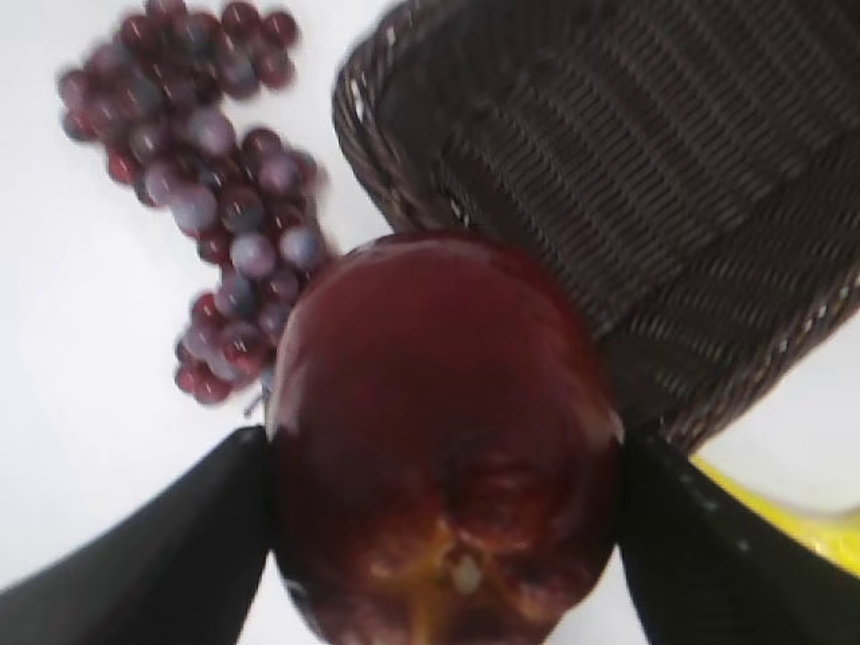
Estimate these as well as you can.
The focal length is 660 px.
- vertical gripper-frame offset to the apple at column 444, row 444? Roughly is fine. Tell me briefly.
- Should be 2cm up.
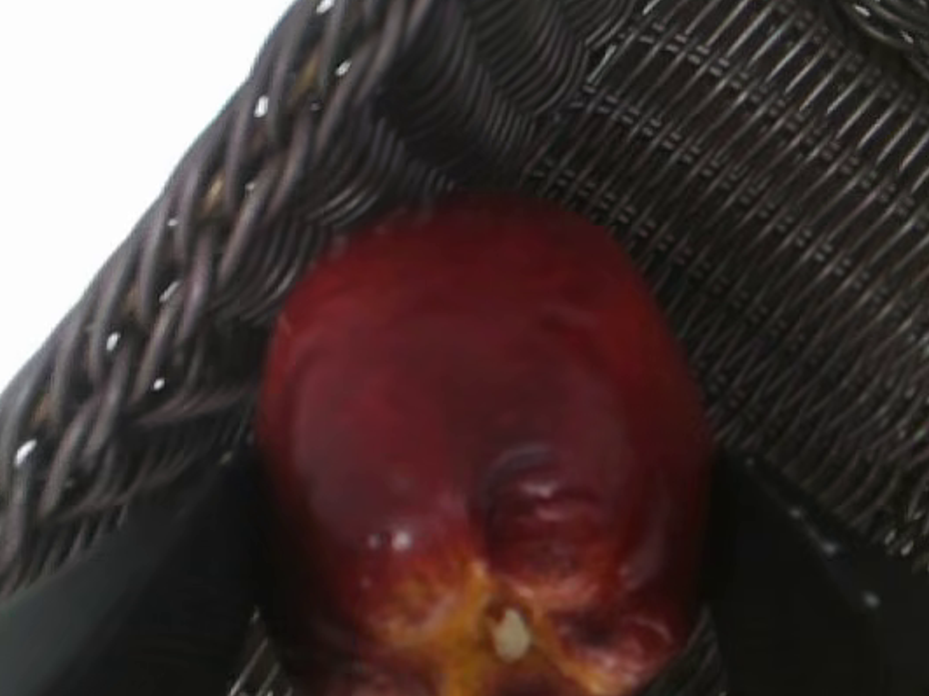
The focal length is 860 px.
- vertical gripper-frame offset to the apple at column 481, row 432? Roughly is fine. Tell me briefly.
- Should be 2cm up.
